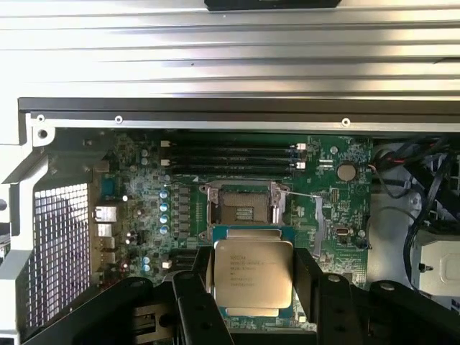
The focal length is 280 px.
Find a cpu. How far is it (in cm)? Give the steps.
Position in the image: (254, 272)
Edge pixels: (249, 315), (251, 229)
Span in pixels = sqrt((251 - 249)^2 + (315 - 229)^2) = 86 px
Physical span: about 4.1 cm
Depth = focal length * physical span / span in pixels = 280 * 4.1 / 86 = 13.3 cm
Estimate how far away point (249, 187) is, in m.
0.326
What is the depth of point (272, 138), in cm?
32.2
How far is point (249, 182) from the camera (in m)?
0.325
